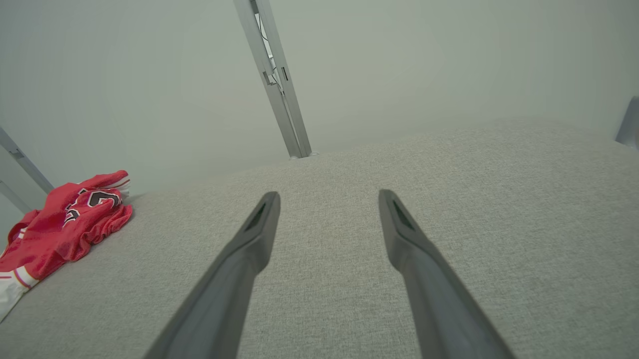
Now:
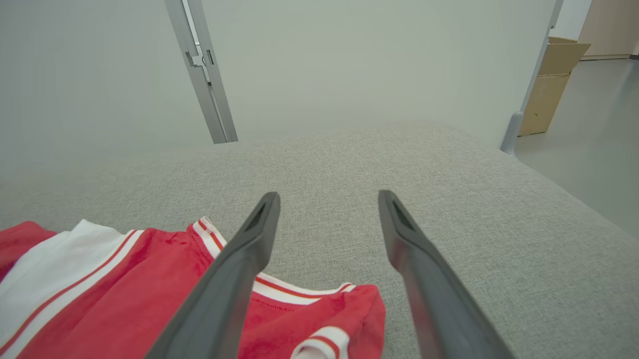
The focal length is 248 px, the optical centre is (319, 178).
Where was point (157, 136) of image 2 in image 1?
[239, 151]
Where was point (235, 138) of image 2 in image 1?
[309, 152]
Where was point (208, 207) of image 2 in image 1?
[306, 229]
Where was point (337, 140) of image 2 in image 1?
[426, 149]
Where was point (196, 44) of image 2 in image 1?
[272, 62]
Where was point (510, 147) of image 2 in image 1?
[630, 138]
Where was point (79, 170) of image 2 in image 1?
[185, 189]
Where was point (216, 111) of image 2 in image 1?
[291, 124]
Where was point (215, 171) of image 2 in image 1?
[305, 190]
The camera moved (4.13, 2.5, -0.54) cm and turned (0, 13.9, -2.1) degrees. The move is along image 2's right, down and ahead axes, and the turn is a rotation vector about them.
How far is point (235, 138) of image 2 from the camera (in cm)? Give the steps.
In image 1: (309, 152)
Lens distortion: small
With the camera's turn undone = (309, 152) rotated by (0, -13.9, 2.1) degrees = (248, 149)
Parallax in x = 248 - 235 = 13 px
Pixels from centre = 248 - 319 = -71 px
Depth = (focal length × move right - pixels from centre × move ahead) / parallax = (248 × 4.13 - (-71) × (-0.54)) / 13 = (1024.24 - 38.34) / 13 = 985.9 / 13 = 75.8 cm
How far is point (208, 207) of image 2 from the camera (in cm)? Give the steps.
In image 1: (306, 229)
Lens distortion: small
With the camera's turn undone = (306, 229) rotated by (0, -13.9, 2.1) degrees = (242, 230)
Parallax in x = 242 - 208 = 34 px
Pixels from centre = 242 - 319 = -77 px
Depth = (focal length × move right - pixels from centre × move ahead) / parallax = (248 × 4.13 - (-77) × (-0.54)) / 34 = (1024.24 - 41.58) / 34 = 982.66 / 34 = 28.9 cm
